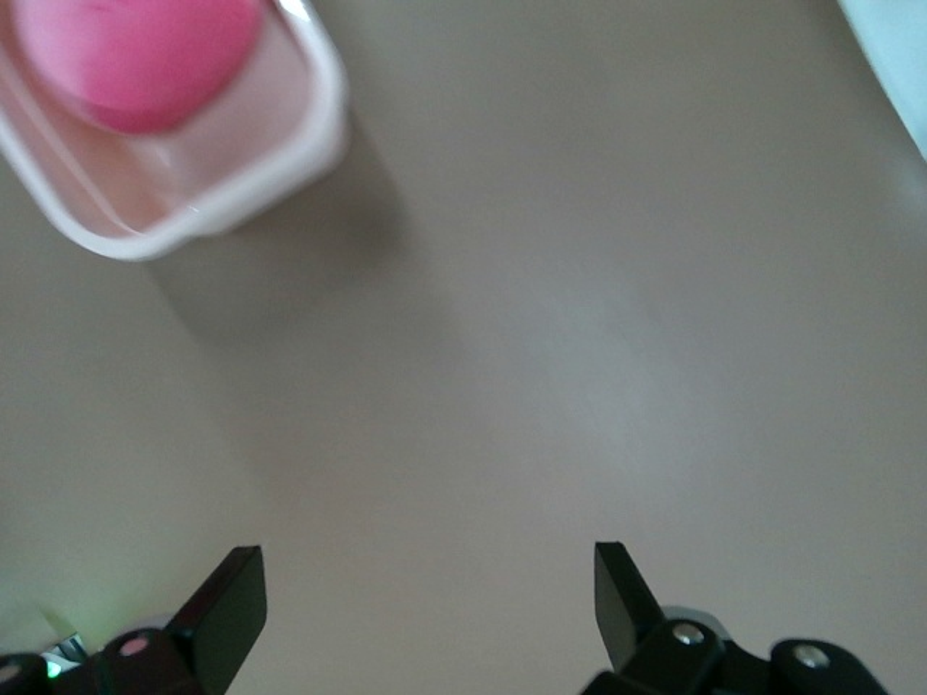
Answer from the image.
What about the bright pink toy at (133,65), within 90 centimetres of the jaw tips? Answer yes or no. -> Yes
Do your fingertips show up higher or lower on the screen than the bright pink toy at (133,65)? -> Lower
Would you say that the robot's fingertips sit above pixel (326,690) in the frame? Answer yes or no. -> Yes
